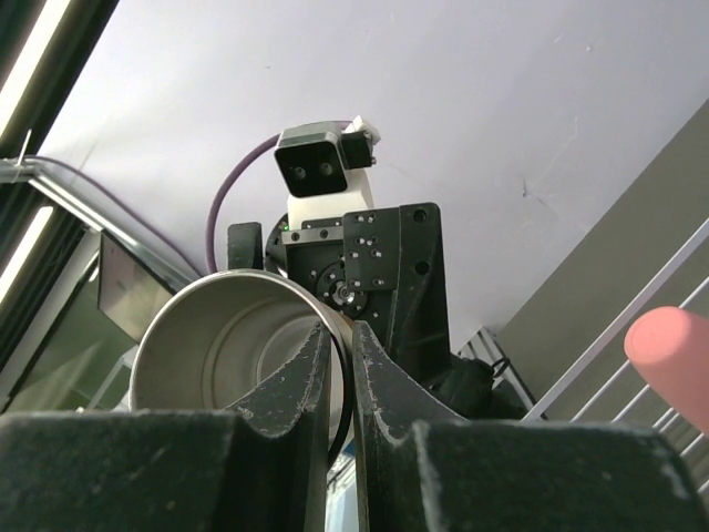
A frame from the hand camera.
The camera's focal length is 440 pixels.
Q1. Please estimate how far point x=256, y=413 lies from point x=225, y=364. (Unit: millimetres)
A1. 115 mm

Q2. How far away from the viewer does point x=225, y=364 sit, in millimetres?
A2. 182 mm

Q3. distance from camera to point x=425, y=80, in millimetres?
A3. 794 mm

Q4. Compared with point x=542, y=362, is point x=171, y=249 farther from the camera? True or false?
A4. true

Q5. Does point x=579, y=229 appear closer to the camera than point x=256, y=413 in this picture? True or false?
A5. false

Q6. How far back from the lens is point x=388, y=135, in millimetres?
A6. 823 mm

